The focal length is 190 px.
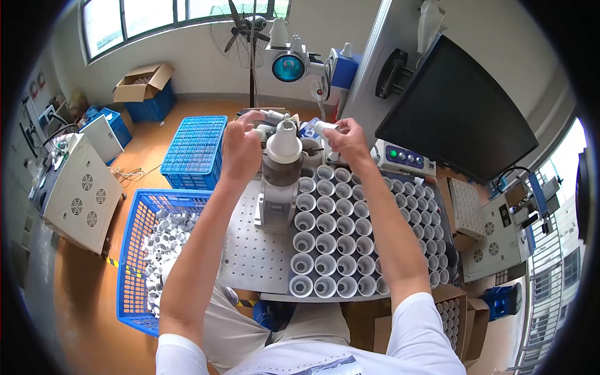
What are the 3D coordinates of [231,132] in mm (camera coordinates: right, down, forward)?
(-90, -83, 233)

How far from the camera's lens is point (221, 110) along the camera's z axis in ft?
7.113

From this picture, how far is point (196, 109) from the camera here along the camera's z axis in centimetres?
206.8

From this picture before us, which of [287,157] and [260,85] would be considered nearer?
[287,157]

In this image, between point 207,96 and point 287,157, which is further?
point 207,96

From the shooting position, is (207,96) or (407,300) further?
(207,96)

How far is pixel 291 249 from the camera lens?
50.7 centimetres

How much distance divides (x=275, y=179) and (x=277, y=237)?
21.1 centimetres

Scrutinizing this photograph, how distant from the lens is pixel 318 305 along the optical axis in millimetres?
572

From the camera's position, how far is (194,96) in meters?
2.015

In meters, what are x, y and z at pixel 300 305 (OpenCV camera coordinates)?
(0.002, 0.403, 0.628)

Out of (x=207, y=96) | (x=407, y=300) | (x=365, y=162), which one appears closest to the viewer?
(x=407, y=300)

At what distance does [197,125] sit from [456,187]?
2408 millimetres

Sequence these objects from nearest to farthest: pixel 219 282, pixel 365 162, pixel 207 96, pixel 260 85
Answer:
pixel 365 162
pixel 219 282
pixel 260 85
pixel 207 96

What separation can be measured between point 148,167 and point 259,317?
5.647 ft

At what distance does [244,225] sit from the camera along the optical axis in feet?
1.706

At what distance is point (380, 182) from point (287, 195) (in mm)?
196

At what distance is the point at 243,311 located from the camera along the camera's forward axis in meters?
1.100

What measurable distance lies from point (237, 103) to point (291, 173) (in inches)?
85.26

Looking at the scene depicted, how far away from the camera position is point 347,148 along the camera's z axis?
0.354m

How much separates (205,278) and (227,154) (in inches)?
7.03

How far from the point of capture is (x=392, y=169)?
0.729 meters

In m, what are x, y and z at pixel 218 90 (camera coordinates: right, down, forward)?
(-0.997, -1.299, 1.941)
